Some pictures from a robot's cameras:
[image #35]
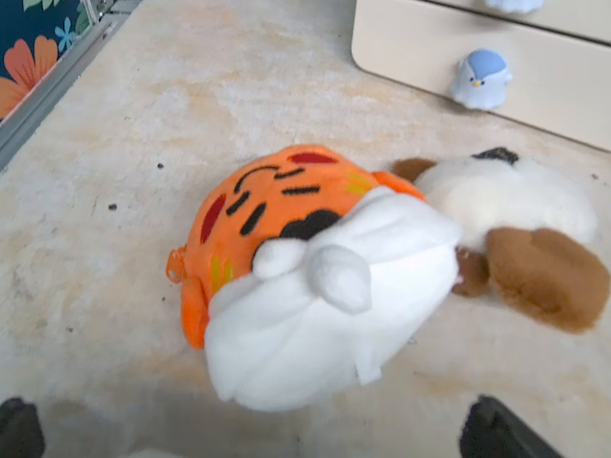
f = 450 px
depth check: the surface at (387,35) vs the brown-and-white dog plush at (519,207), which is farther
The surface at (387,35) is farther.

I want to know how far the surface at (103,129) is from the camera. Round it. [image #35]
Roughly 28 centimeters.

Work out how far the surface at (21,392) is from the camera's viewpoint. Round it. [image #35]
Looks like 18 centimeters.

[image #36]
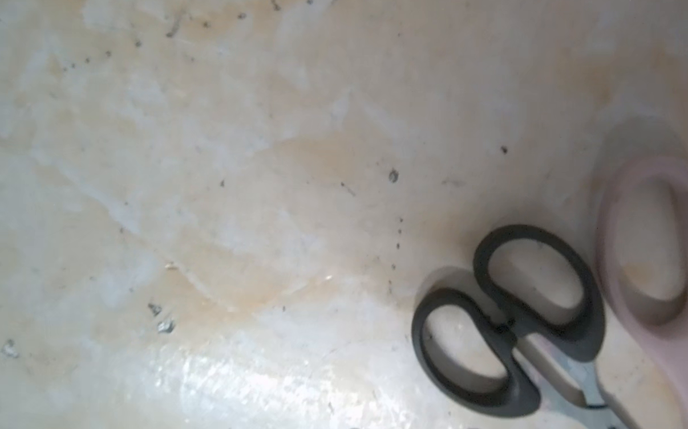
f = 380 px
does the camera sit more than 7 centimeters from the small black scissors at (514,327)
Yes

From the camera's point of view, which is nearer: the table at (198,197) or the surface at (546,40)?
the surface at (546,40)

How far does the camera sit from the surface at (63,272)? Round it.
Close to 14 centimeters.

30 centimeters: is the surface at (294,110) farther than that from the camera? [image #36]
No

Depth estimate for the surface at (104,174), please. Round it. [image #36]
13 centimeters from the camera.

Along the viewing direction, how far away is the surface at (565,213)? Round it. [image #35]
I'd say 19 centimeters.

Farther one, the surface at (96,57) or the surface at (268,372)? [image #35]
The surface at (96,57), by depth.

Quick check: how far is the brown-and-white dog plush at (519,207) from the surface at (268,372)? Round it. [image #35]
Estimated: 12 centimeters.

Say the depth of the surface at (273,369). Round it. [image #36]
That's 13 centimeters.

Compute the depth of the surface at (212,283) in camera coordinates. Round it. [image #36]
The camera is 13 centimeters from the surface at (212,283).

